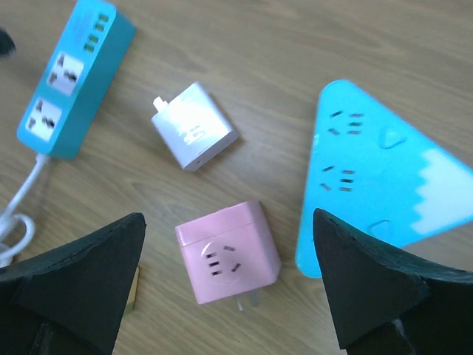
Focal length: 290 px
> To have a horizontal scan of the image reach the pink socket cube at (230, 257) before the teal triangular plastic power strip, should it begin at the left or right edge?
Left.
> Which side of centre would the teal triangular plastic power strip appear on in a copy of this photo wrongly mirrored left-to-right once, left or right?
Left.
